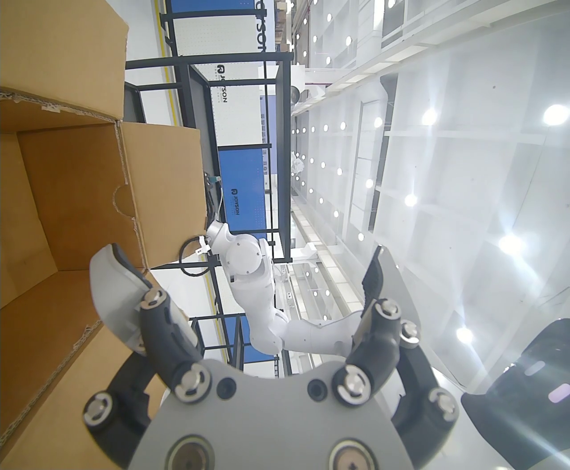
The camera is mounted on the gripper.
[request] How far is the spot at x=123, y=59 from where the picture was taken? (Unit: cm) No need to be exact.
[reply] ~26 centimetres
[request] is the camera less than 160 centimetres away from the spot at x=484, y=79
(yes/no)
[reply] no
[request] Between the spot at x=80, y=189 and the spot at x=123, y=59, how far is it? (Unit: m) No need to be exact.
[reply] ~0.19 metres
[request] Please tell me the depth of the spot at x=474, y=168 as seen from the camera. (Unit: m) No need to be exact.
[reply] ~3.13 metres
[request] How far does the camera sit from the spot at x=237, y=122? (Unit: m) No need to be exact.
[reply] ~2.64 metres
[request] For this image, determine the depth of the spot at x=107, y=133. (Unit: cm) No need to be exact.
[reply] ~28 centimetres
